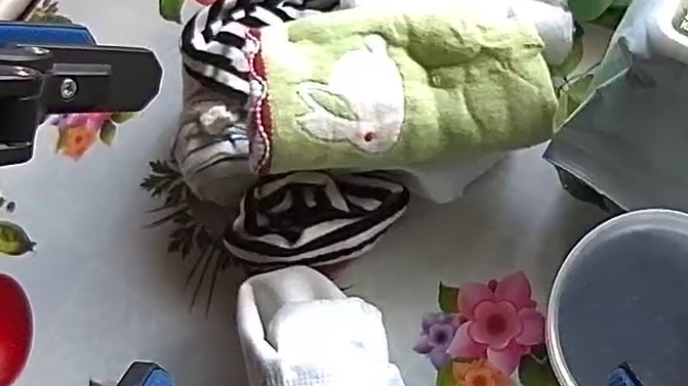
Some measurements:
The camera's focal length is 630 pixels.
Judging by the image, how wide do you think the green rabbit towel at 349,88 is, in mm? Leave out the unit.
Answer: 55
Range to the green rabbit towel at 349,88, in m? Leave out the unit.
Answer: 0.210
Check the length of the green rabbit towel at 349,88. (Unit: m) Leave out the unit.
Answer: 0.106
